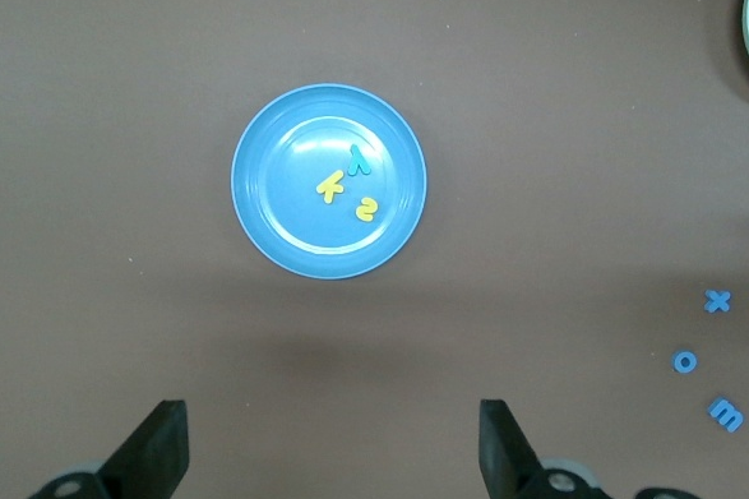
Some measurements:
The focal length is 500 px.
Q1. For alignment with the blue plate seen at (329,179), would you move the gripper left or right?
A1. left

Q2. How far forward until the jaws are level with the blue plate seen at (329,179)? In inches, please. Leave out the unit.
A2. 14.3

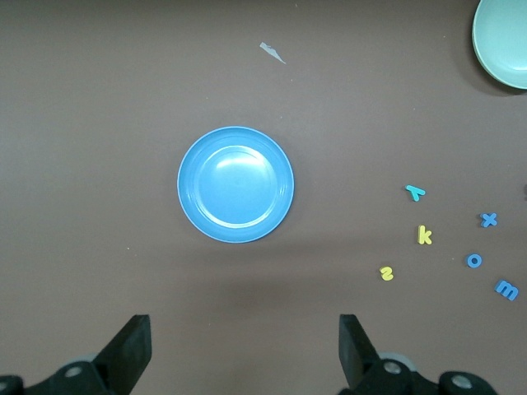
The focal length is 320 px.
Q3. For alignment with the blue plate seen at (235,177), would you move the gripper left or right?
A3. left

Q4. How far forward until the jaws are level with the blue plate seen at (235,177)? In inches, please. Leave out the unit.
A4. 15.8

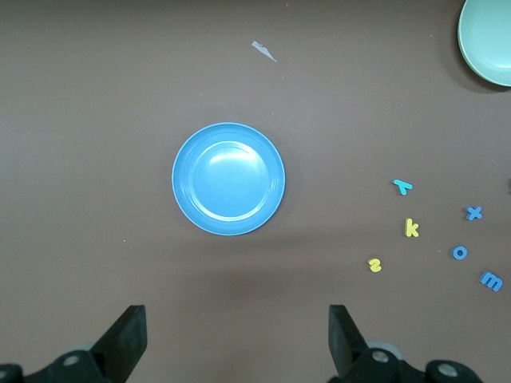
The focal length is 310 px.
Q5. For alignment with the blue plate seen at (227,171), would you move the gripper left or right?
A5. left

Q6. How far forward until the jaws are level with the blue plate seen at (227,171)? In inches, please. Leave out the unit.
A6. 15.8

